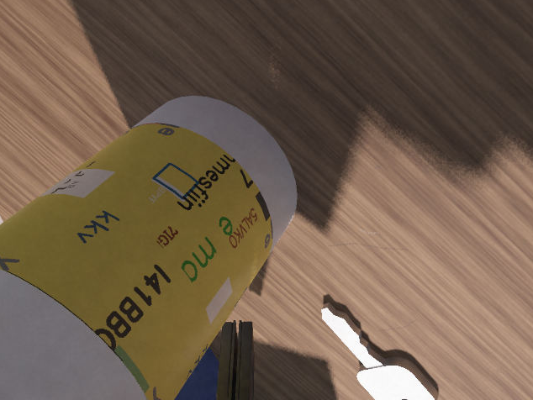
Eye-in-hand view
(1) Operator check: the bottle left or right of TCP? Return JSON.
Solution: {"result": "left"}
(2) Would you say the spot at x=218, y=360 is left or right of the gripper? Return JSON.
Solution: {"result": "left"}
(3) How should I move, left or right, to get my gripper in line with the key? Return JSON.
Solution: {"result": "right"}
